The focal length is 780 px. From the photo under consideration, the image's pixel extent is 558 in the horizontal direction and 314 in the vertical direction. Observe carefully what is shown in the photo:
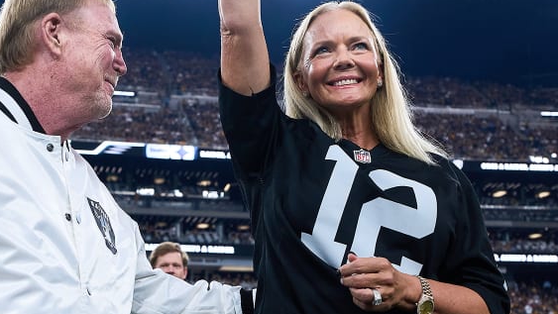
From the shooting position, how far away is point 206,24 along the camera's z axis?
42.9 metres

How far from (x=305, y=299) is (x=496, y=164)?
123ft

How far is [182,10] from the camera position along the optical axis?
136ft

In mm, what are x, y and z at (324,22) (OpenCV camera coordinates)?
(144, -433, 2499)

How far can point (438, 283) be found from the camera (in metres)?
2.22

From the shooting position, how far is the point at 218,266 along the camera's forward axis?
3543cm

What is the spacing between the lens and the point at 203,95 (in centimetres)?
4155

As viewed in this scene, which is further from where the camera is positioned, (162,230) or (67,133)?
(162,230)

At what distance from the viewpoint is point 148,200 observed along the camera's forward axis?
35845 millimetres

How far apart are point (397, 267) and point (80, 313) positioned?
2.83 ft

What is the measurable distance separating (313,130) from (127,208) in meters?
33.6

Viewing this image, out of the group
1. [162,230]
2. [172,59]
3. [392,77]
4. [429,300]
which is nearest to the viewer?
[429,300]

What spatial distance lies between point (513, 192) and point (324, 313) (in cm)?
4161

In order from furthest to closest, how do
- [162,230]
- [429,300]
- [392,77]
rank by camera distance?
[162,230] → [392,77] → [429,300]

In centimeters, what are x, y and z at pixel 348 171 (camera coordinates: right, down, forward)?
(20, 4, 234)

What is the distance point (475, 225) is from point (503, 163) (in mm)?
37267

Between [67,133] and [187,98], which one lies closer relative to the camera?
[67,133]

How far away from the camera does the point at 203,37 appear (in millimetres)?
44252

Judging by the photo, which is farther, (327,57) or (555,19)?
(555,19)

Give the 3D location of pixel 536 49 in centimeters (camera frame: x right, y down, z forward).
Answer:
(1422, -604, 4434)

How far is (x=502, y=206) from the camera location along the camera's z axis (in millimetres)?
40813

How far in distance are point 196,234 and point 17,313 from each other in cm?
3560

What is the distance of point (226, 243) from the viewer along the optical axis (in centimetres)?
3553
